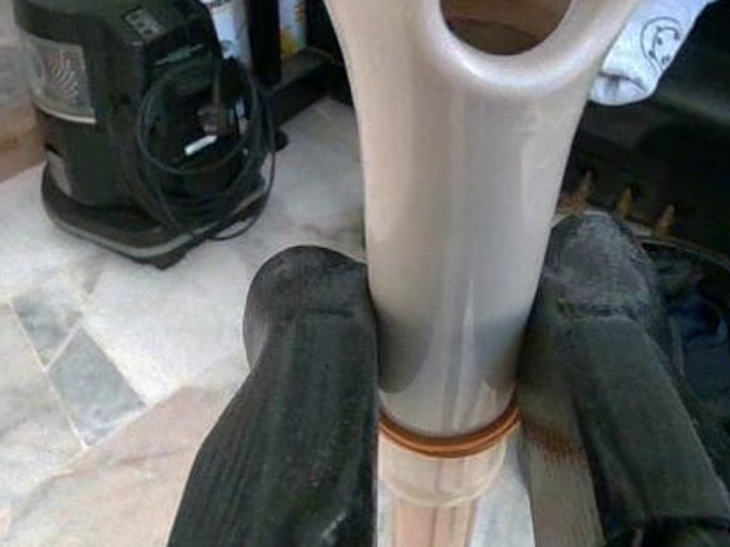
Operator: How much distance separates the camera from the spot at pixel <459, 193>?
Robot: The spot at pixel <459, 193> sits about 7.0 centimeters away.
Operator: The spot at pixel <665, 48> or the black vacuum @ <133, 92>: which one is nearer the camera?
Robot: I'd say the spot at pixel <665, 48>.
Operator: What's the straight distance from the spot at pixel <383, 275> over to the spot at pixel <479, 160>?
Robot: Roughly 2.2 centimeters.
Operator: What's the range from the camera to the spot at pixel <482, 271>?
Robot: I'd say 7.8 centimeters.
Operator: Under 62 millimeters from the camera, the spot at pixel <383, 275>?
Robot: no
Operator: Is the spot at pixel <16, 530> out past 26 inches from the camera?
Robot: yes
